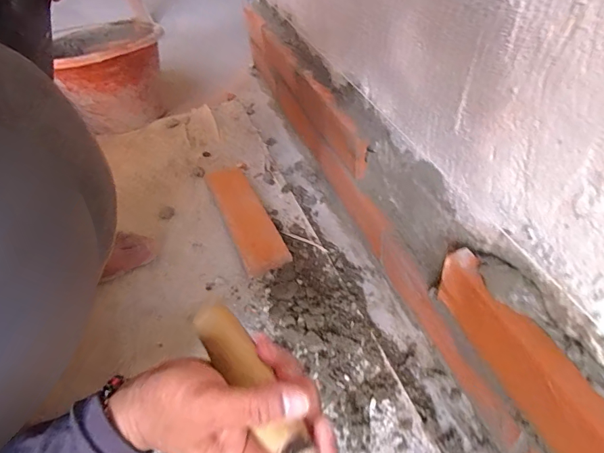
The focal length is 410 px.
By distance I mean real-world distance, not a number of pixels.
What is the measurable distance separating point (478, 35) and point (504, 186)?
10.8 centimetres

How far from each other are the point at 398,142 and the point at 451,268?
0.162 metres

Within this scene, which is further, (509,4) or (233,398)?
(509,4)

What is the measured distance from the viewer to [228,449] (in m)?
0.231

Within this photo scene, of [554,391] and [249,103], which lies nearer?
[554,391]

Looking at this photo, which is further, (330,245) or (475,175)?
(330,245)

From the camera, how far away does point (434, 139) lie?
375 mm

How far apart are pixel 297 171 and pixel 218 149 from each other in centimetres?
16.2

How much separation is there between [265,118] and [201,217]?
1.031ft

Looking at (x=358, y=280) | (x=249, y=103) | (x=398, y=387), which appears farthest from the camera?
(x=249, y=103)

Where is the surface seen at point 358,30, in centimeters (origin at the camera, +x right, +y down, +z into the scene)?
(6.4, -22.4, 47.1)

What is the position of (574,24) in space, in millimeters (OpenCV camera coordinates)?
(144, -107, 217)

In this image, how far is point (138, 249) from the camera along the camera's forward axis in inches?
22.10

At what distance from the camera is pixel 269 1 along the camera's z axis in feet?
2.789

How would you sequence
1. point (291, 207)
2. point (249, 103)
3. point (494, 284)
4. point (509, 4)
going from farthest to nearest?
point (249, 103) > point (291, 207) > point (494, 284) > point (509, 4)

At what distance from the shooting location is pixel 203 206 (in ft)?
2.064

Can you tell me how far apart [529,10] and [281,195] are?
0.438m

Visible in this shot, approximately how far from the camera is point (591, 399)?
25.6 centimetres

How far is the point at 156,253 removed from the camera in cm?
56.7

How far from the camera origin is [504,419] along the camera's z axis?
0.343 metres

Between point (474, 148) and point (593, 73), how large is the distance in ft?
0.371

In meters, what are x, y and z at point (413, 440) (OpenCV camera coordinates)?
(0.100, 0.193, 0.370)
